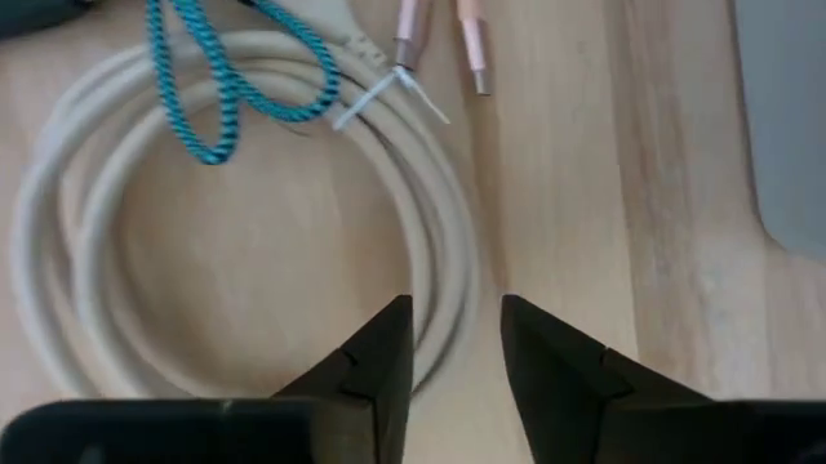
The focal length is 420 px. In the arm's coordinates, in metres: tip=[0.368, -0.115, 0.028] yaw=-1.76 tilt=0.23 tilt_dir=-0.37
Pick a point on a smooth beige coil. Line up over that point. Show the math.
Smooth beige coil: pixel (78, 245)
Where the gripper would land: (444, 285)
Gap right in the picture ≈ -0.108 m
Gap up in the picture ≈ 0.016 m
Picture right, in the arm's axes = (cos(yaw), sin(yaw)) = (cos(-1.76), sin(-1.76)) = (-0.188, -0.982)
Picture up, in the arm's axes = (-sin(yaw), cos(yaw)) = (0.982, -0.188)
Move = gap right * picture right + gap up * picture up = -0.108 * (-0.188, -0.982) + 0.016 * (0.982, -0.188) = (0.036, 0.103) m
Goal = tip + move = (0.368, -0.115) + (0.036, 0.103) = (0.404, -0.012) m
Distance to move = sqrt(0.036^2 + 0.103^2) = 0.109 m
Lined up before the move (within 0.02 m)? 0.109 >= 0.02, so no
